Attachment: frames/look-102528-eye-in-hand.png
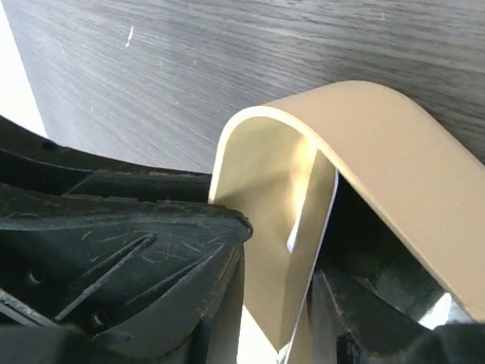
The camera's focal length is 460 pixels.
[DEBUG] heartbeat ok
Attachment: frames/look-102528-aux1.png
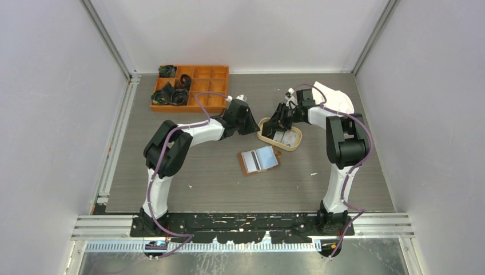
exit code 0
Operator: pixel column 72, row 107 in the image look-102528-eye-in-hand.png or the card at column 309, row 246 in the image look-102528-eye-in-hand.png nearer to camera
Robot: The card at column 309, row 246 in the image look-102528-eye-in-hand.png.
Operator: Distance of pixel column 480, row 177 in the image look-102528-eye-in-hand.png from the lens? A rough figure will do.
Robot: 11 centimeters.
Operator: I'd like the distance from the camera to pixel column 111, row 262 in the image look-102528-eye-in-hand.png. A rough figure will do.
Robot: 17 centimeters.
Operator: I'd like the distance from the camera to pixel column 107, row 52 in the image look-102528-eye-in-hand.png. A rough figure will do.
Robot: 35 centimeters.
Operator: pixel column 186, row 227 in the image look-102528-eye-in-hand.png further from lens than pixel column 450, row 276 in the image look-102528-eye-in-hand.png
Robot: Yes.
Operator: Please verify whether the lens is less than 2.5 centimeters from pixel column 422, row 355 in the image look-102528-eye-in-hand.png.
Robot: No.
